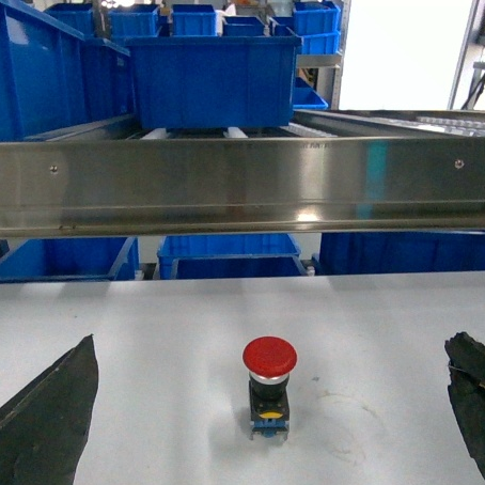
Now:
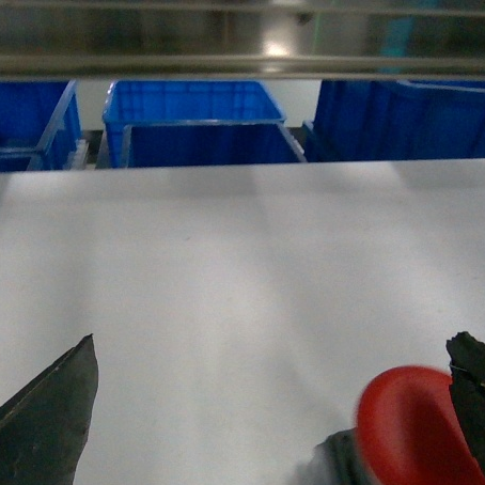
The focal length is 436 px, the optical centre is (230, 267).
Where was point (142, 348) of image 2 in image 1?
[172, 361]
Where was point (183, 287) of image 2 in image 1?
[195, 336]
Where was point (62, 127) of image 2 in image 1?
[126, 262]
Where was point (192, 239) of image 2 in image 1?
[203, 315]
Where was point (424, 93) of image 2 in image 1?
[383, 233]
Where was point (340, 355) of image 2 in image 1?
hidden
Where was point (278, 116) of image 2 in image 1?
[294, 251]
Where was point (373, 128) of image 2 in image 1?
[353, 258]
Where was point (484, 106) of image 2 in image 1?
[431, 241]
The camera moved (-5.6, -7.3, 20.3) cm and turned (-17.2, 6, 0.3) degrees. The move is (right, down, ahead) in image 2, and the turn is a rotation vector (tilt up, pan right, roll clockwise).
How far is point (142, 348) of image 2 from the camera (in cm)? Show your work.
Match in image 1: (172, 361)
Lens distortion: small
Corrected for the turn = (172, 361) rotated by (17.2, -6, -0.3) degrees = (126, 229)
Parallax in y = 229 - 348 = -119 px
Pixels from centre = 229 - 267 = -38 px
Depth = (focal length × move down - pixels from centre × move ahead) / parallax = (436 × (-7.3) - (-38) × 20.3) / (-119) = (-3182.8 - (-771.4)) / (-119) = -2411.4 / (-119) = 20.3 cm
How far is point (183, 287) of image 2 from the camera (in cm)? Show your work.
Match in image 1: (195, 336)
Lens distortion: small
Corrected for the turn = (195, 336) rotated by (17.2, -6, -0.3) degrees = (148, 204)
Parallax in y = 204 - 287 = -83 px
Pixels from centre = 204 - 267 = -63 px
Depth = (focal length × move down - pixels from centre × move ahead) / parallax = (436 × (-7.3) - (-63) × 20.3) / (-83) = (-3182.8 - (-1278.9)) / (-83) = -1903.9 / (-83) = 22.9 cm
